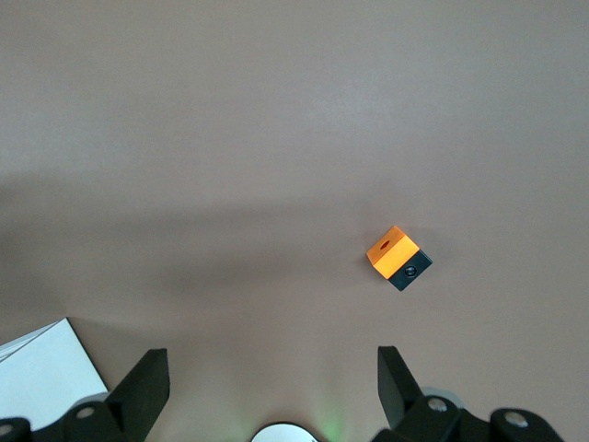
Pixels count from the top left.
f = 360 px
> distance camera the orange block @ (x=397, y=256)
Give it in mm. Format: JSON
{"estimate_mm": 566}
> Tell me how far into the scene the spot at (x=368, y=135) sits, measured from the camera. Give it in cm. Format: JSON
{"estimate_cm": 59.8}
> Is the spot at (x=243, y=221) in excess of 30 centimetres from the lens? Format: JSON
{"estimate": true}
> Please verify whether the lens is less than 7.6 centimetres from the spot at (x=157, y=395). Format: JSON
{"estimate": false}
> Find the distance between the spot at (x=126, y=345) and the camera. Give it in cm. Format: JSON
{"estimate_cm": 70.0}
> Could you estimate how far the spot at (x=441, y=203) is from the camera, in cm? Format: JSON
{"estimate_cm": 61.8}
